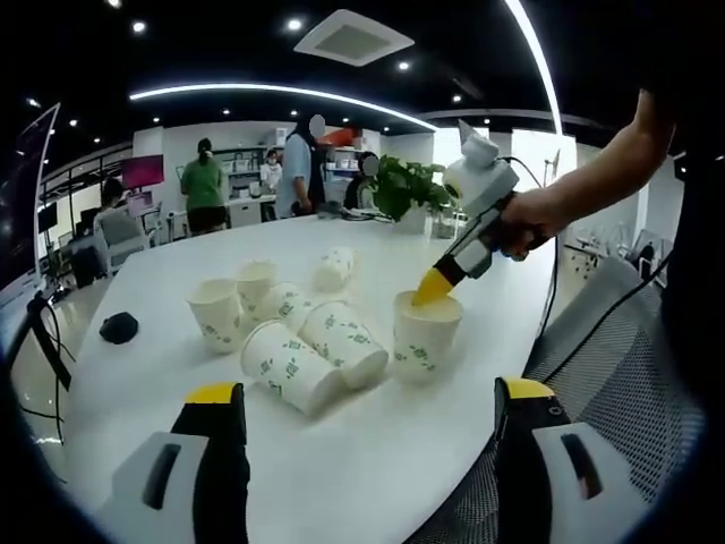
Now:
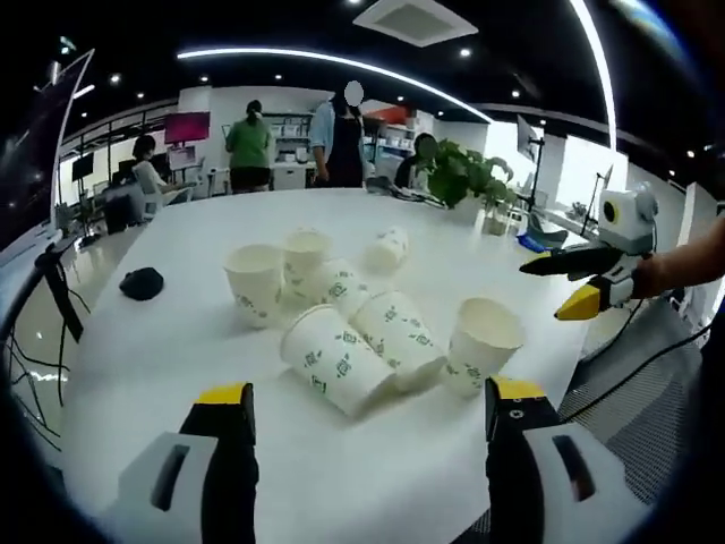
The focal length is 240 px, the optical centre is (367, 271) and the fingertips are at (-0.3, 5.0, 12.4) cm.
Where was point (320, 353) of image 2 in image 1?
[272, 361]
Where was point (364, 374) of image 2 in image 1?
[311, 374]
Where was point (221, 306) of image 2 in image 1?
[190, 338]
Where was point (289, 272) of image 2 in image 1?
[244, 300]
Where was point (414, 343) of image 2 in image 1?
[353, 343]
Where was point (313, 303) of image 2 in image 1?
[264, 321]
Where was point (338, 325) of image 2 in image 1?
[285, 336]
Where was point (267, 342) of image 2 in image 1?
[233, 364]
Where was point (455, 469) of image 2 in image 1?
[417, 451]
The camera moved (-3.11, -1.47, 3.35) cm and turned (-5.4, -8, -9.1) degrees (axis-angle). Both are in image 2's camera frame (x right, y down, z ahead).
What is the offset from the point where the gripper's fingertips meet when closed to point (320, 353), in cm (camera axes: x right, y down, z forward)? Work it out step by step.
Match in image 1: (272, 361)
Lens distortion: too large to triangulate
Depth by eye ≈ 17.6 cm
Right of the camera ≈ -3.7 cm
Down from the camera ≈ 6.3 cm
Offset = (right, down, depth) - fingertips = (-3.7, 6.3, 17.6) - (-0.3, 5.0, 12.4) = (-3.4, 1.3, 5.2) cm
Between the fingers? no
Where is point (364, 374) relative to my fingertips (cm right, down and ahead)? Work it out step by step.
Match in image 1: (311, 374)
Lens distortion: small
Without the rotation = (311, 374) rotated by (5.4, 8, 9.1) degrees = (334, 339)
Shift in y = 339 - 374 = -35 px
Pixels from centre = 339 - 271 = 68 px
Depth = (focal length · move down - pixels from centre · move ahead) / shift = (240 · (-1.47) - 68 · 3.35) / (-35) = (-352.8 - 227.8) / (-35) = -580.6 / (-35) = 16.6 cm
Right of the camera ≈ -0.3 cm
Down from the camera ≈ 7.6 cm
Offset = (right, down, depth) - fingertips = (-0.3, 7.6, 16.6) - (-0.3, 5.0, 12.4) = (0.0, 2.6, 4.2) cm
Between the fingers? no
